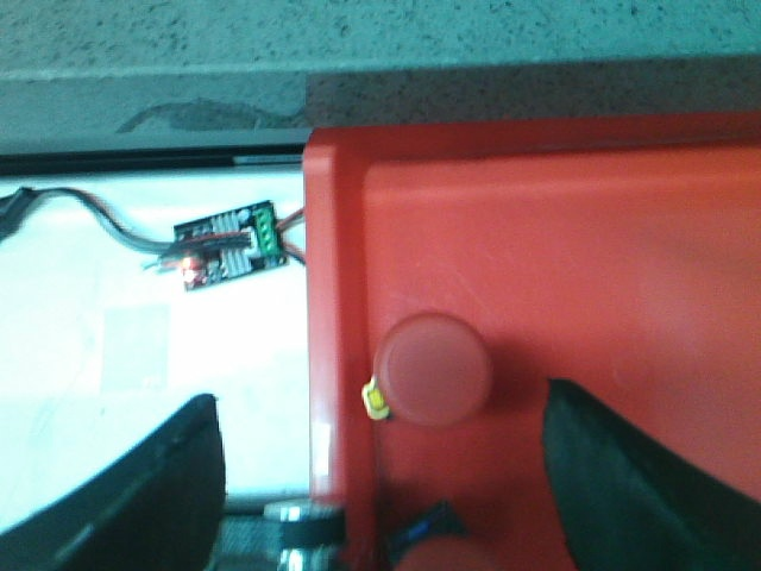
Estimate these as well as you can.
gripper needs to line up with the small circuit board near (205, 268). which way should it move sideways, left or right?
left
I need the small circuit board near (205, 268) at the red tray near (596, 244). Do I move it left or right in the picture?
right
